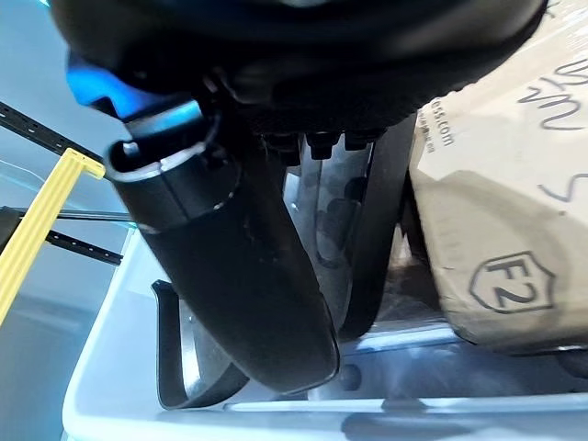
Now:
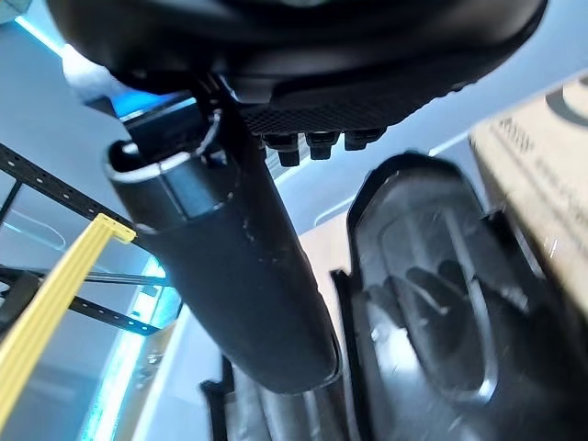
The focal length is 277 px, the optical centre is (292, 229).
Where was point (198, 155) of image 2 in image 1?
on the gripper
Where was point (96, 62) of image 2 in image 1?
on the gripper
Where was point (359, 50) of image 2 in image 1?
on the gripper
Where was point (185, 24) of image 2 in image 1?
on the gripper
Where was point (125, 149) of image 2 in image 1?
on the gripper
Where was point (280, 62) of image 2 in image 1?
on the gripper
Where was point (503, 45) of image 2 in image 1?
on the gripper
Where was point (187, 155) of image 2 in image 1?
on the gripper
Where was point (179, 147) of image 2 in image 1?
on the gripper
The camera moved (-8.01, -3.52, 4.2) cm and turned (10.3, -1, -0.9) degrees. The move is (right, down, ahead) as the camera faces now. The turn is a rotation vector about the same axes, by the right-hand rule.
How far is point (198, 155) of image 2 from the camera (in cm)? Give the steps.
Match in image 1: it moves with the camera, so can't triangulate
Estimated depth ≈ 5.0 cm
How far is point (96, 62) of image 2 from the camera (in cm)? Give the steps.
Match in image 1: it moves with the camera, so can't triangulate
Estimated depth ≈ 4.8 cm
